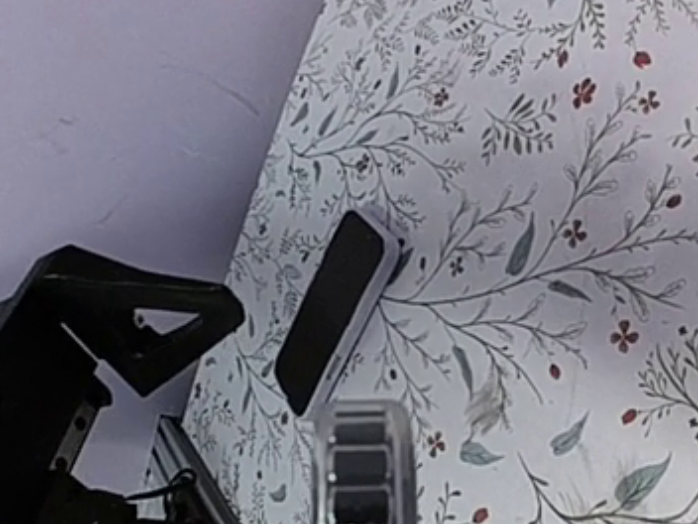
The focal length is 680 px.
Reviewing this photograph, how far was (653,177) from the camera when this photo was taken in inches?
11.40

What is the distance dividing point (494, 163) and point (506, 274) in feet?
0.235

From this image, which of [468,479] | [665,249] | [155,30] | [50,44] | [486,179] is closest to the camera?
[665,249]

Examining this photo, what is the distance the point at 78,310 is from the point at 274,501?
0.313m

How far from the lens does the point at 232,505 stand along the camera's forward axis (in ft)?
1.830

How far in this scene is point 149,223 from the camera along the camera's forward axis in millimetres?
707

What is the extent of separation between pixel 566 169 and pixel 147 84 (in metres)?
0.486

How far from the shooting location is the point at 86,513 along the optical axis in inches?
8.59

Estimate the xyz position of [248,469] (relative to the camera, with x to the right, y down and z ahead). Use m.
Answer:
(-0.085, 0.173, 0.546)

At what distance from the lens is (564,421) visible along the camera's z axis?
0.298m

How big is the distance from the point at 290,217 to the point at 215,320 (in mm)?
378

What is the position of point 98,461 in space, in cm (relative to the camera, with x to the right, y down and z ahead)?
(-30.1, 23.3, 74.4)

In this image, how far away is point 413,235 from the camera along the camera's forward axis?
0.436 meters

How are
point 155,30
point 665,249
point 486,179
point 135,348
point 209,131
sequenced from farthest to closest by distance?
point 209,131, point 155,30, point 486,179, point 665,249, point 135,348

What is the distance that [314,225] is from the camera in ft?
1.823

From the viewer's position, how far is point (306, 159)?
601 mm

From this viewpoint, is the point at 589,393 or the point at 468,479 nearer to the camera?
the point at 589,393

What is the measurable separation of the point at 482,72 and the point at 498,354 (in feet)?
0.605

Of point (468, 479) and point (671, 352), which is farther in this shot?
point (468, 479)

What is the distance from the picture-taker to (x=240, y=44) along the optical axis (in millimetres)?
710

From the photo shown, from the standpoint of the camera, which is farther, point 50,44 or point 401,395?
point 50,44

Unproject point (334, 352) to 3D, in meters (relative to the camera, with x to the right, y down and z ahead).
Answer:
(-0.010, 0.061, 0.458)

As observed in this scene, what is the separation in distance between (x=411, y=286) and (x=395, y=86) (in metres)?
0.168
